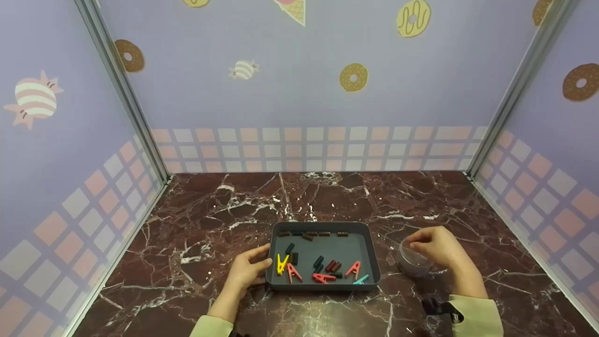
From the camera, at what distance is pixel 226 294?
0.49 metres

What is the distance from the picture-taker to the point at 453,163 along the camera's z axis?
3.161ft

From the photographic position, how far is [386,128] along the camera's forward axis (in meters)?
0.87

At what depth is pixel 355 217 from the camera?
30.24 inches

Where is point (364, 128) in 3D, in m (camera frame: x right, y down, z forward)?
(0.221, -0.158, 0.861)

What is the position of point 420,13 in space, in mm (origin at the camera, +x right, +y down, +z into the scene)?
(320, -430, 661)

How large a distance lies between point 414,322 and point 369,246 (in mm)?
189

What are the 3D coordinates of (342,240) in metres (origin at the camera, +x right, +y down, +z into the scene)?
(0.115, 0.191, 0.693)

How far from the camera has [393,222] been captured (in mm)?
756

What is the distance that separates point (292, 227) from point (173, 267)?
329 millimetres

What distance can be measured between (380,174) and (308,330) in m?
0.60

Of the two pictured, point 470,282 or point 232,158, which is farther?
point 232,158

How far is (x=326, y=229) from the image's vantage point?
0.72 meters

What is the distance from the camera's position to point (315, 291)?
1.923 ft

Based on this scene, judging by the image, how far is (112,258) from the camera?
0.72 metres

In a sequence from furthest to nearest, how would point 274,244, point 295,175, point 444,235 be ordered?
point 295,175 → point 274,244 → point 444,235

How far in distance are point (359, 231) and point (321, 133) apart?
36.2cm

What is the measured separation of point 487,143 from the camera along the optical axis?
0.88 meters

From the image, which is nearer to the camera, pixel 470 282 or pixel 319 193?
pixel 470 282

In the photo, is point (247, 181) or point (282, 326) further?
point (247, 181)

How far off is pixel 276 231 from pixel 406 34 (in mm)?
671

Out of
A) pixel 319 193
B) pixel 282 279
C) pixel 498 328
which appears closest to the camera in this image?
pixel 498 328

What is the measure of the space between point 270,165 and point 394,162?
18.98 inches
